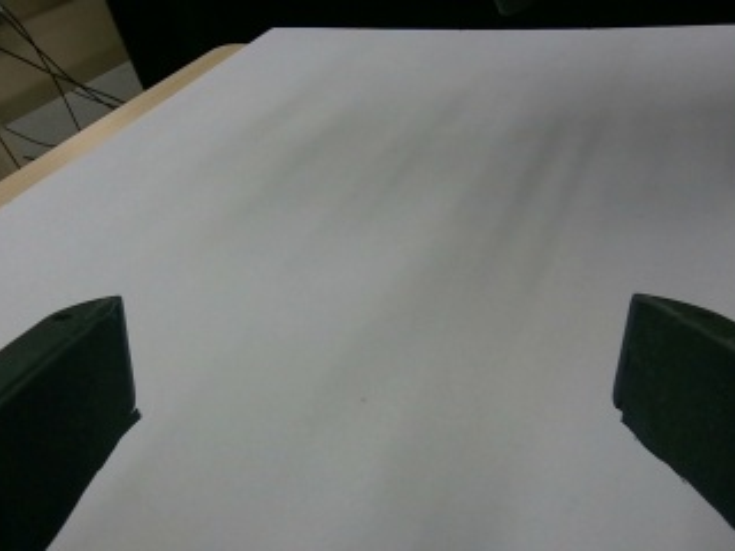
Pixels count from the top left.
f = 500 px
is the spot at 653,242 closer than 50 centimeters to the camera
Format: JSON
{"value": true}
